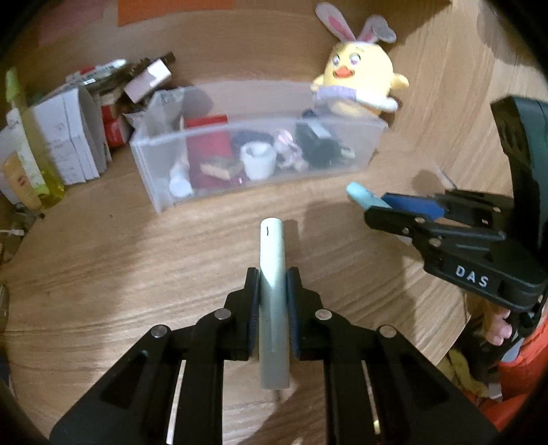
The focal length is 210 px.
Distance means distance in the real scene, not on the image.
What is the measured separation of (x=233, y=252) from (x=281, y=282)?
6.1 centimetres

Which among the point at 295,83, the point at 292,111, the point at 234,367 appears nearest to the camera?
the point at 234,367

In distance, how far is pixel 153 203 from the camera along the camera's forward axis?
0.172 m

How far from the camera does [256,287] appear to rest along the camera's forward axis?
0.338ft

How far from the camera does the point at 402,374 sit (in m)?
0.043

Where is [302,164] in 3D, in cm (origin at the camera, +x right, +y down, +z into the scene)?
(3.0, -5.9, 21.2)

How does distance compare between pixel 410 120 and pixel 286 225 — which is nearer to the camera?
pixel 286 225

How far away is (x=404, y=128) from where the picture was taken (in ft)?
1.174

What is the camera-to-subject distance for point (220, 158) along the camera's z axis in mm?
170

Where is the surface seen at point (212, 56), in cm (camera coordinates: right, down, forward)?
(-11.3, -30.3, 28.8)

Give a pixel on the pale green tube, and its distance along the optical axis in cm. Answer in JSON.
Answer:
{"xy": [272, 274], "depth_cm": 11.8}

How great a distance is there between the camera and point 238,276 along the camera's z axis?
0.151 m

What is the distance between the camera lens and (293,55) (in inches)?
13.36

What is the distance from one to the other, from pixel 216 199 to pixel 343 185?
14.2 centimetres

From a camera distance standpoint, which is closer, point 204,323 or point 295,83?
point 204,323

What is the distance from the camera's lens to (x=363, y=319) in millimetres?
134

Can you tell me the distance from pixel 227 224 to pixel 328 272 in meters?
0.094

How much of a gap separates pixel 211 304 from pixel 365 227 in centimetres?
15.5
